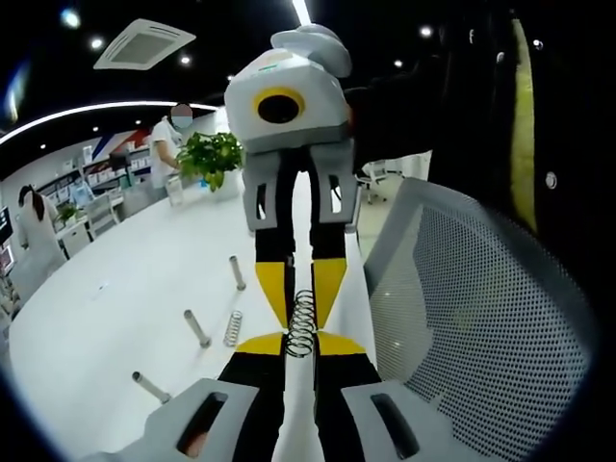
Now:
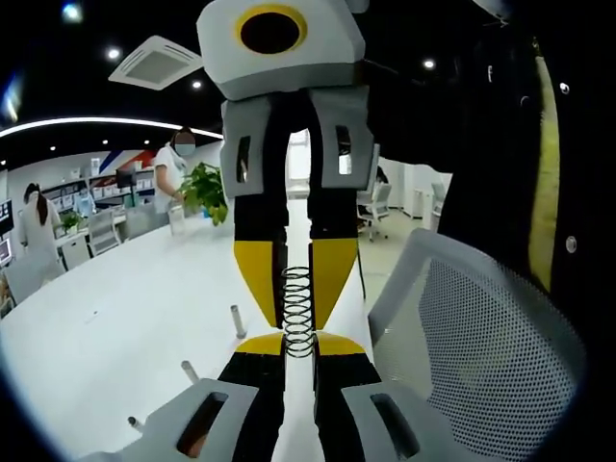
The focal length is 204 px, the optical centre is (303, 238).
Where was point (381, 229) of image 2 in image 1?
[379, 192]
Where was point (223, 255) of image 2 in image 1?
[223, 218]
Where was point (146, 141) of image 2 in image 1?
[138, 121]
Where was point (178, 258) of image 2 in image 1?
[178, 226]
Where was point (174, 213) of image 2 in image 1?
[171, 184]
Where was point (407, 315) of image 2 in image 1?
[402, 262]
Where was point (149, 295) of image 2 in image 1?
[152, 263]
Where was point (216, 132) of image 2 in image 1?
[208, 104]
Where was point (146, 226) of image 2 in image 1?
[145, 203]
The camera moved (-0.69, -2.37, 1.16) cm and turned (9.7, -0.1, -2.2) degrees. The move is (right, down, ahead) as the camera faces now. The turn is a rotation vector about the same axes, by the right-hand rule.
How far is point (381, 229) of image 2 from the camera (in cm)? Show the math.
In image 1: (379, 192)
Lens distortion: small
With the camera's turn undone = (379, 192) rotated by (-9.7, 0.1, 2.2) degrees = (379, 230)
Parallax in x = 379 − 381 = -2 px, too small to triangulate
Estimated depth ≈ 408.0 cm
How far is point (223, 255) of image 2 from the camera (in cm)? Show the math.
In image 1: (223, 218)
Lens distortion: small
With the camera's turn undone = (223, 218) rotated by (-9.7, 0.1, 2.2) degrees = (224, 250)
Parallax in y = 250 − 255 = -5 px, too small to triangulate
Estimated depth ≈ 63.2 cm
